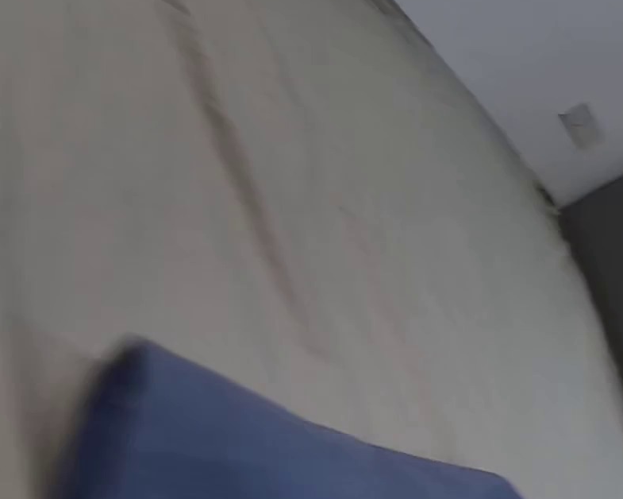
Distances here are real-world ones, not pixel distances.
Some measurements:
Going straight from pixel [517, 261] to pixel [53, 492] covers 0.604m.
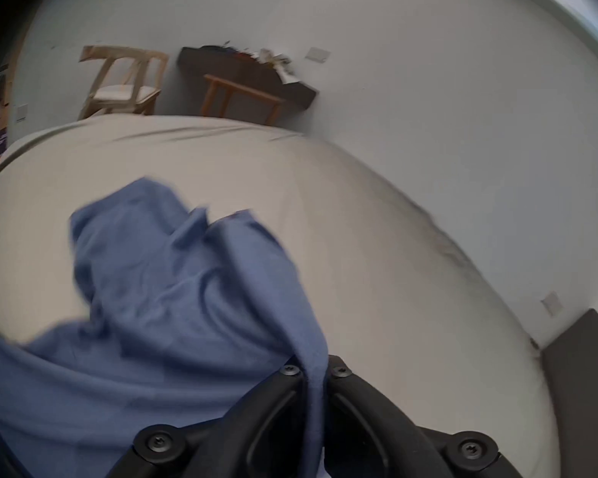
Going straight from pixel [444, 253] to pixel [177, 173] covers 0.871m.
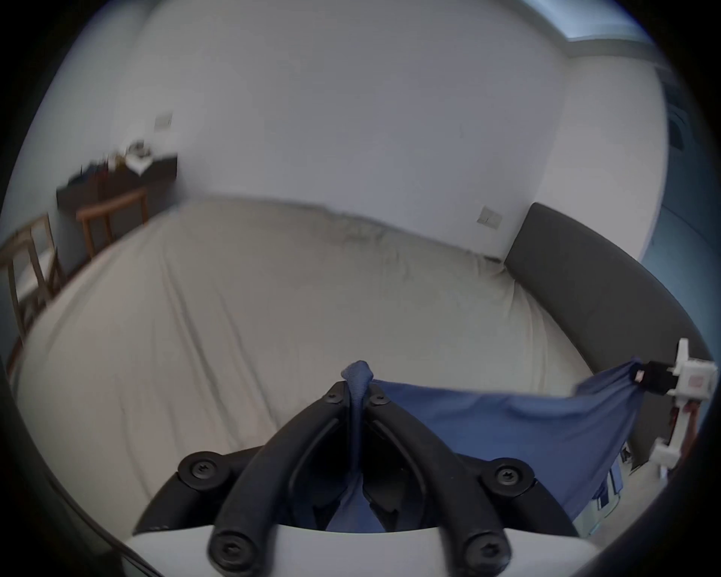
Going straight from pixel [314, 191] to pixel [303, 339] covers 0.921m.
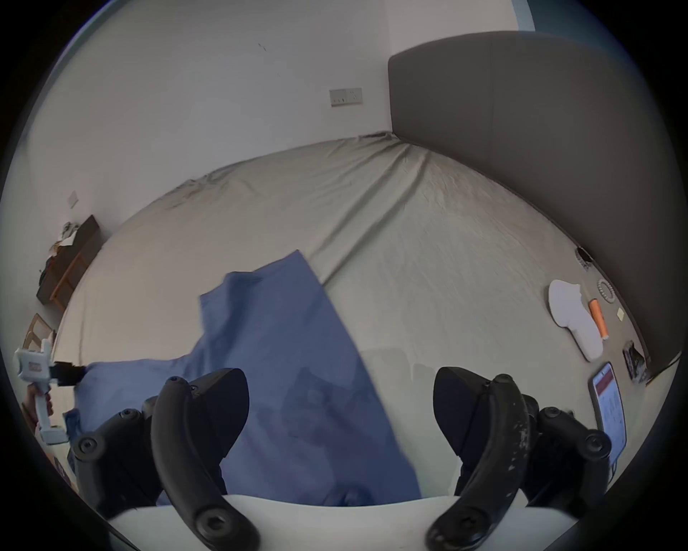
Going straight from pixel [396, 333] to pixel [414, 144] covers 0.936m.
